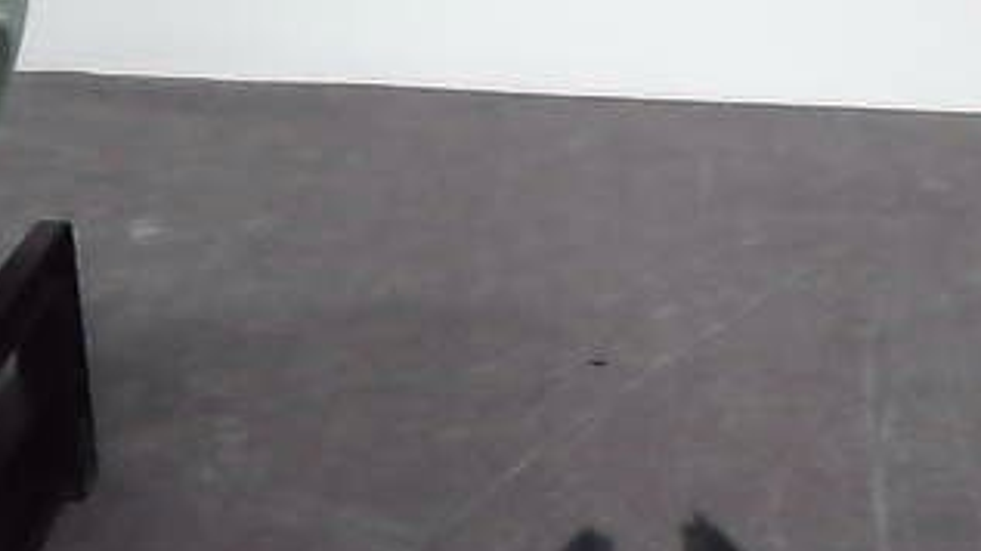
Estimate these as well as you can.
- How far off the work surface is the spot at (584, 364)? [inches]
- Its height is 0.0 inches.
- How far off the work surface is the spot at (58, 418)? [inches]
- Its height is 1.0 inches.
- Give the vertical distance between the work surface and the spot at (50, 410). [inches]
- Its height is 1.3 inches.
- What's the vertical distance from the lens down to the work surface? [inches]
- The camera is at 9.1 inches.
